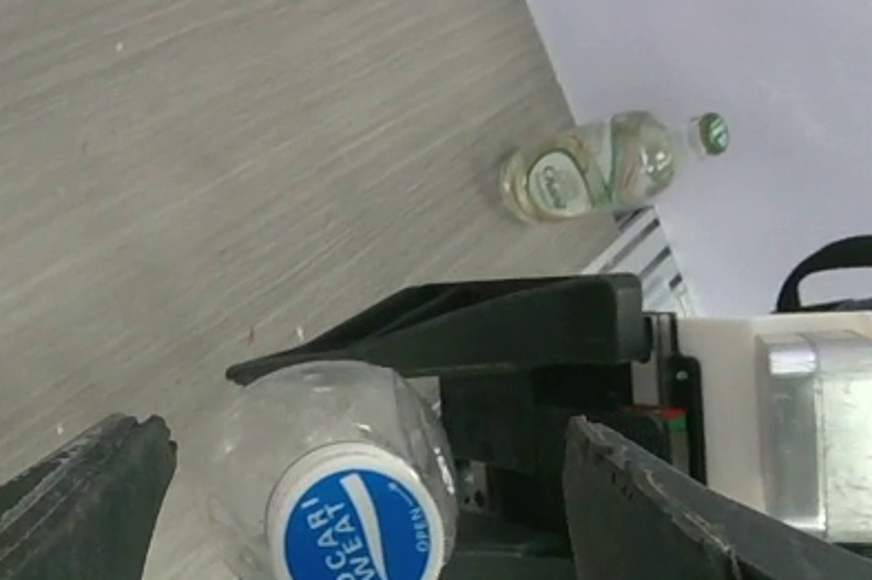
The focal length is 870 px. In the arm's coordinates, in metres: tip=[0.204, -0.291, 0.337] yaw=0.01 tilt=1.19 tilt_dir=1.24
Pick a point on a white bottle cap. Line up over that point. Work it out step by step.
White bottle cap: at (355, 519)
Going straight down, the gripper lands at: (358, 436)
Offset right in the picture: about -0.001 m
Offset up in the picture: about -0.013 m
Picture right, in the arm's axes = (cos(yaw), sin(yaw)) = (cos(0.01), sin(0.01)) = (1.000, 0.010)
Picture up, in the arm's axes = (-sin(yaw), cos(yaw)) = (-0.010, 1.000)
Move = offset right * picture right + offset up * picture up = -0.001 * (1.000, 0.010) + (-0.013) * (-0.010, 1.000) = (-0.001, -0.013) m
Goal = tip + move = (0.204, -0.291) + (-0.001, -0.013) = (0.203, -0.304) m
Distance to move = sqrt((-0.001)^2 + (-0.013)^2) = 0.013 m
Lined up to begin with (within 0.02 m)? 0.013 < 0.02, so yes
